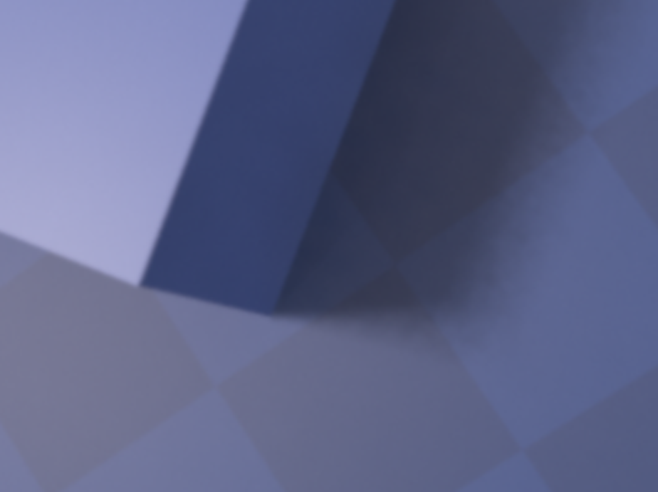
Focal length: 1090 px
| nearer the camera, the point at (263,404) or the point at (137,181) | The point at (137,181). |
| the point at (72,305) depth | 11 centimeters. |
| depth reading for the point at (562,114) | 10 centimeters. |
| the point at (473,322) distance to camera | 10 centimeters. |
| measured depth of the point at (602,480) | 10 centimeters. |
